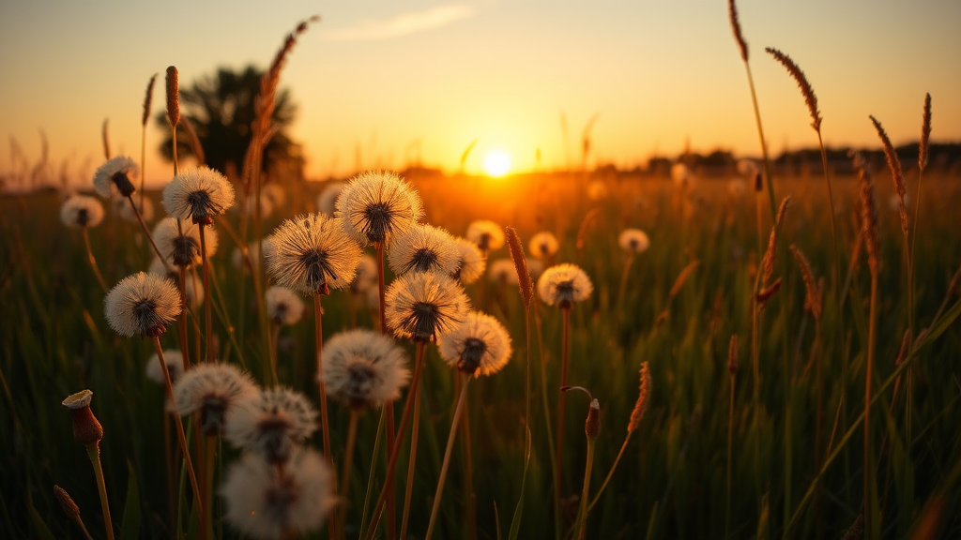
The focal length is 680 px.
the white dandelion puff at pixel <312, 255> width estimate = 4 cm
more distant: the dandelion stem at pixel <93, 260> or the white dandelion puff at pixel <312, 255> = the dandelion stem
